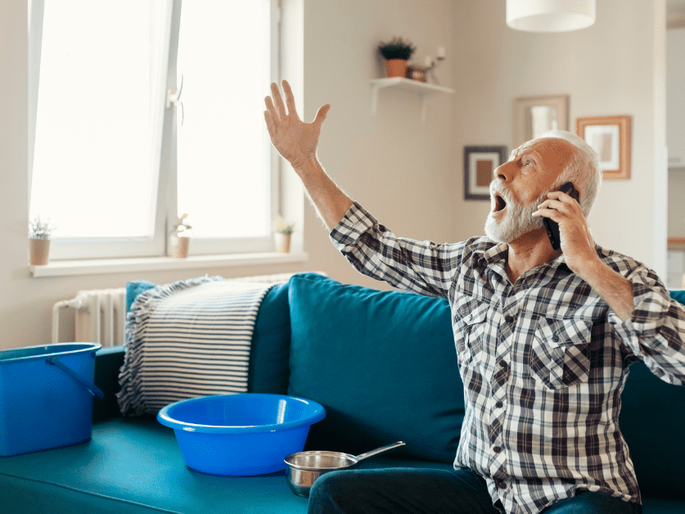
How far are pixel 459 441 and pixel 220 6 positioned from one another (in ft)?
8.86

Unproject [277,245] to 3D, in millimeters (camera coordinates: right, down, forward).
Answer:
(-320, -55, 3981)

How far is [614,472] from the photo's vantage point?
139 cm

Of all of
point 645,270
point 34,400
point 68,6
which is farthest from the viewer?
point 68,6

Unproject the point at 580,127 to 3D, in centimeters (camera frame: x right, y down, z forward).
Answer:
(145, -79, 483)

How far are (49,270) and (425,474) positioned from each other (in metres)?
1.82

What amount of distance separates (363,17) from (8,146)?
226 centimetres

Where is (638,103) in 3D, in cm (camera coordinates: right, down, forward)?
(175, -90, 466)

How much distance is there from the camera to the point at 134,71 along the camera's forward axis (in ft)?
11.0

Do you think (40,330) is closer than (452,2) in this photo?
Yes

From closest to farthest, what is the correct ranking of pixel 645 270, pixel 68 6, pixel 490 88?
1. pixel 645 270
2. pixel 68 6
3. pixel 490 88

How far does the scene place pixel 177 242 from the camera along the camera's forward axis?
3404 mm

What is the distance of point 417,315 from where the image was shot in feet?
6.29

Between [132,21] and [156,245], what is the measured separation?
0.94 m

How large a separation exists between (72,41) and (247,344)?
1.63 metres

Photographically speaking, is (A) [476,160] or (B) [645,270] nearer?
(B) [645,270]

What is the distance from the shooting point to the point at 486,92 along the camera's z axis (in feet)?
16.8

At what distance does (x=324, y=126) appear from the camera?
414 centimetres

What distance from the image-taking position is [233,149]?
12.7 ft

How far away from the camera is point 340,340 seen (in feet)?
6.57

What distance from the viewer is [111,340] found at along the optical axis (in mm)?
2918

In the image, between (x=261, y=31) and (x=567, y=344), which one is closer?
(x=567, y=344)

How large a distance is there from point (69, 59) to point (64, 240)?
2.27 feet
